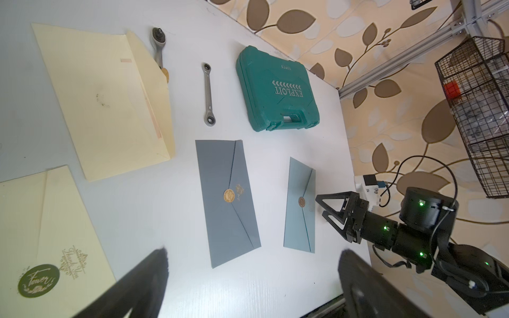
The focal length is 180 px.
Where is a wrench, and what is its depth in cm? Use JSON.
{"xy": [209, 116], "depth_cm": 37.1}
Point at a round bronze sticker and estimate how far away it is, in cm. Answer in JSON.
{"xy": [228, 195], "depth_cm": 35.8}
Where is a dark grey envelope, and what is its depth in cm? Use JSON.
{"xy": [230, 219], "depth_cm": 35.0}
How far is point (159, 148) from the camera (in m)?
0.305
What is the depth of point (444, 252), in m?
0.297
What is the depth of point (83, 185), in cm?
23.8
